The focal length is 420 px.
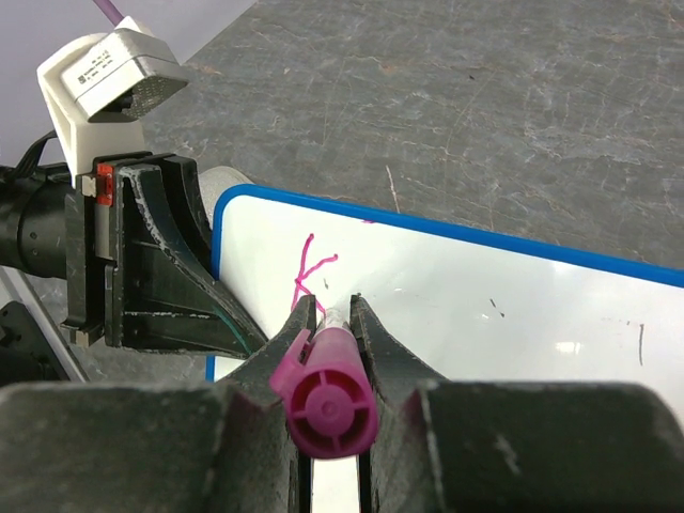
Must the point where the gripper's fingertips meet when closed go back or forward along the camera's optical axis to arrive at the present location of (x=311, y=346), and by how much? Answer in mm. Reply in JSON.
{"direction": "back", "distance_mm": 51}

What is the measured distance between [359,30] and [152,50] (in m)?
0.376

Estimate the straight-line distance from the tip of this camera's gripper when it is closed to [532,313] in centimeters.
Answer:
9.2

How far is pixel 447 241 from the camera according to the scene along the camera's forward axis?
0.188m

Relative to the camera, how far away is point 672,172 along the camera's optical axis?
336 mm

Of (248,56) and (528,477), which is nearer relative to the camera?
(528,477)

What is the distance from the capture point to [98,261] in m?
0.212

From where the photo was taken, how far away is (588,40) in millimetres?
417

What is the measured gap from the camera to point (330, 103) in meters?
0.462

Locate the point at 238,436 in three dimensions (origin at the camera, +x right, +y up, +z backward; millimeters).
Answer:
(-10, -19, -43)

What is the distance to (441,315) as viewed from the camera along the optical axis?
0.644 ft

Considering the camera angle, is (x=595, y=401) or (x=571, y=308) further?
(x=571, y=308)

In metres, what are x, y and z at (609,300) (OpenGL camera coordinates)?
(0.110, -0.018, -0.169)

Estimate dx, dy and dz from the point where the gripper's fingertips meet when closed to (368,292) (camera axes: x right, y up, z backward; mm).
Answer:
(16, 1, -58)

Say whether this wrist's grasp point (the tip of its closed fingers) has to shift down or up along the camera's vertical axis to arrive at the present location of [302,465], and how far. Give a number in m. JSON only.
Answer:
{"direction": "down", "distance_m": 0.021}

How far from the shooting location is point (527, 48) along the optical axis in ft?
1.412

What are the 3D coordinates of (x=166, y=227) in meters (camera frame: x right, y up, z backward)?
(-0.089, 0.015, -0.214)

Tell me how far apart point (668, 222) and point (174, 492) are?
39.6cm

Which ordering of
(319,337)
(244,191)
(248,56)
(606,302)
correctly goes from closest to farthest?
(319,337) < (606,302) < (244,191) < (248,56)

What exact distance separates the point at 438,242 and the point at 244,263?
0.348 feet

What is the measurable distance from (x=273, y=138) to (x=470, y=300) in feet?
1.100

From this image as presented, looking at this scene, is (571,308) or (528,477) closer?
(528,477)

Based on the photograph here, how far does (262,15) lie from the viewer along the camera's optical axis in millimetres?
568

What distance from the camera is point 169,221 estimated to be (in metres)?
0.217

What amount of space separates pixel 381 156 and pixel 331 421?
0.368 metres

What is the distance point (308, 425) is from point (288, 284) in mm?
155

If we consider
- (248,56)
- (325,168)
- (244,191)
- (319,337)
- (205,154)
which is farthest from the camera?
(248,56)
